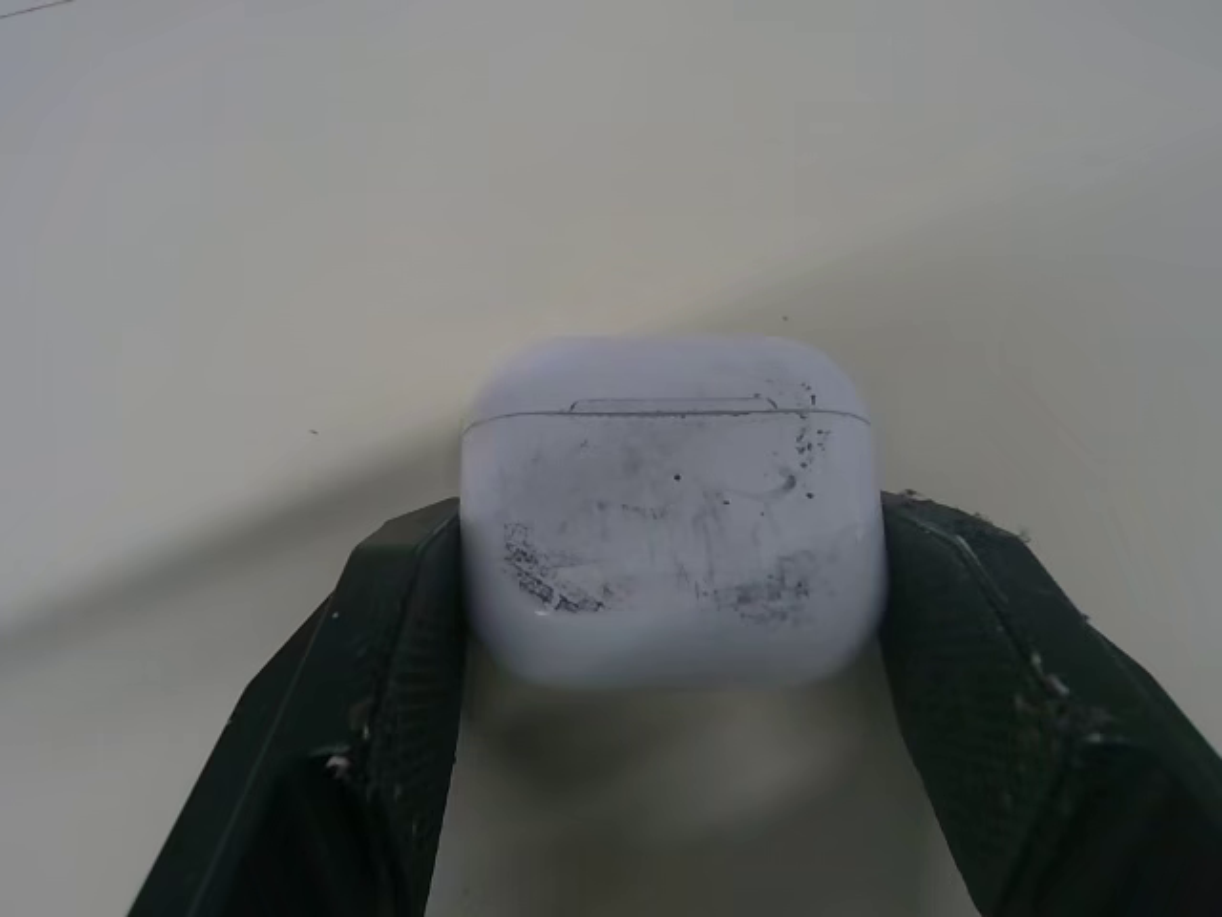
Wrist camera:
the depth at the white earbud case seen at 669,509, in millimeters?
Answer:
about 82 mm
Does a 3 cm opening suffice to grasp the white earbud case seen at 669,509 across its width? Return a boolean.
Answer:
false
